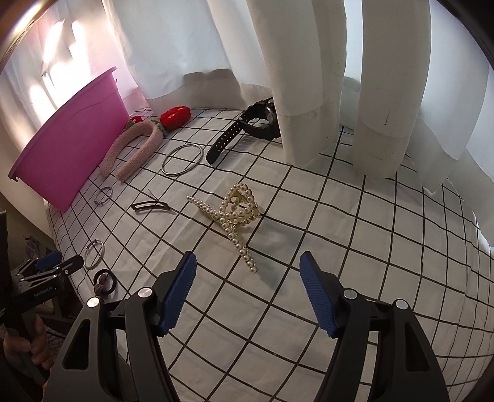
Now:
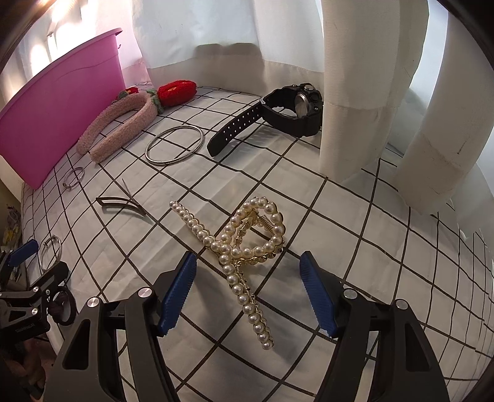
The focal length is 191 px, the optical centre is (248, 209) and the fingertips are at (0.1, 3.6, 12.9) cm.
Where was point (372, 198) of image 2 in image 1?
[328, 174]
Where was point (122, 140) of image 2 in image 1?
[140, 161]
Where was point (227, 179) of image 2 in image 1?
[222, 178]
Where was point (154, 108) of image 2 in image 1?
[160, 133]
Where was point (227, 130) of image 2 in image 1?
[218, 144]
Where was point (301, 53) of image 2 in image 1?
[262, 75]
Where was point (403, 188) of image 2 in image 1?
[356, 161]
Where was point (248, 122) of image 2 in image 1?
[232, 135]
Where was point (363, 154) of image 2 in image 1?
[316, 143]
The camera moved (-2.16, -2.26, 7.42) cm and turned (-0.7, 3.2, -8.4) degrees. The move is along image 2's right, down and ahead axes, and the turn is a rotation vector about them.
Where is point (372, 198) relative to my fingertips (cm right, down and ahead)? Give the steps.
Match in image 1: (328, 174)
Lens distortion: too large to triangulate
Estimated depth: about 14.8 cm
Right of the camera: about 11.4 cm
Down from the camera: about -1.0 cm
From the fingertips = (right, down, depth) - fingertips = (11.4, -1.0, 14.8) - (0.1, 3.6, 12.9) = (11.3, -4.6, 1.9) cm
Between the fingers? no
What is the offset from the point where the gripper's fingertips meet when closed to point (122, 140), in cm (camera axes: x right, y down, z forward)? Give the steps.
Match in image 1: (140, 161)
Lens distortion: too large to triangulate
Estimated depth: about 20.3 cm
Right of the camera: about -17.0 cm
Down from the camera: about -9.3 cm
From the fingertips = (right, down, depth) - fingertips = (-17.0, -9.3, 20.3) - (0.1, 3.6, 12.9) = (-17.1, -12.9, 7.4) cm
Between the fingers? no
